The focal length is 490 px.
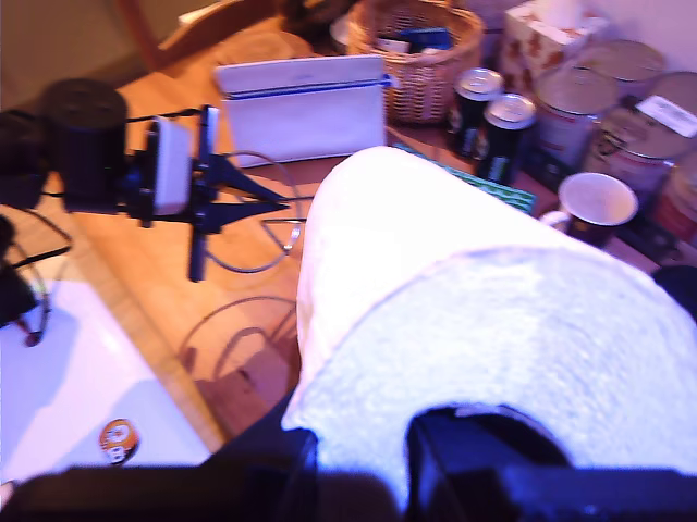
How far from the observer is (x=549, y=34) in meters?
0.697

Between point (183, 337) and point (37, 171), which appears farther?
point (183, 337)

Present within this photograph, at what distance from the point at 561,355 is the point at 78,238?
71.8 centimetres

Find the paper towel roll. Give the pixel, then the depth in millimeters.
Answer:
(479, 337), 94 millimeters

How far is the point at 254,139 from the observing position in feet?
2.338

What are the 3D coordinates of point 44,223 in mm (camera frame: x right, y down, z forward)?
(-436, -56, 692)

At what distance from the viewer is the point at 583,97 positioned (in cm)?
61.7

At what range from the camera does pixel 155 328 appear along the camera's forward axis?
1.925 feet

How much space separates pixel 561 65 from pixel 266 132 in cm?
41.0

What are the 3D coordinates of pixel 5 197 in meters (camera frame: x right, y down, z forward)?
(-0.286, -0.054, 0.404)

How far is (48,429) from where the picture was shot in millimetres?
519

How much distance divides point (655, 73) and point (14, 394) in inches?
33.87

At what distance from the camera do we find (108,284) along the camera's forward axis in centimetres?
62.8

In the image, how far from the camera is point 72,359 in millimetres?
566

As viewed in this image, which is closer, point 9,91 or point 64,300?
point 64,300

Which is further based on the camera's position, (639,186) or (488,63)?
(488,63)

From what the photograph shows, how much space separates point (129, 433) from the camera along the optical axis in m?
0.509

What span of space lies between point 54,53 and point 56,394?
1622 mm
